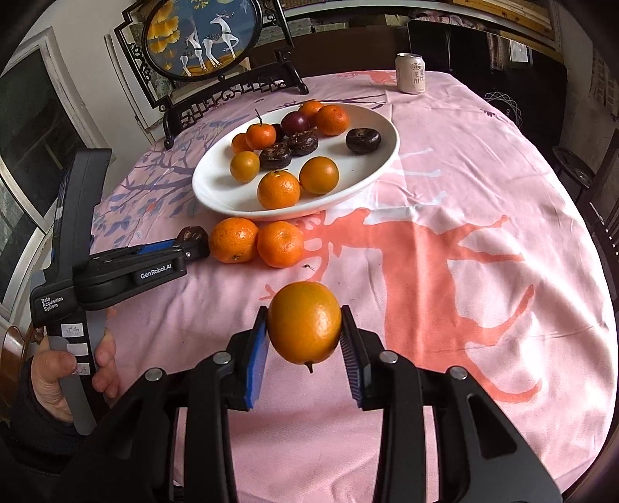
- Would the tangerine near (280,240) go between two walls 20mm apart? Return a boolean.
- false
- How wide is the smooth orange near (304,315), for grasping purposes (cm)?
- roughly 3.5cm
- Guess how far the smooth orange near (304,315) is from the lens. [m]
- roughly 0.098m
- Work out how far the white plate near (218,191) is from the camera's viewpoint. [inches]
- roughly 10.6in
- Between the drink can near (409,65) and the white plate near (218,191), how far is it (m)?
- roughly 0.439m
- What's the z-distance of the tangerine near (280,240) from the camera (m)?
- roughly 0.182m
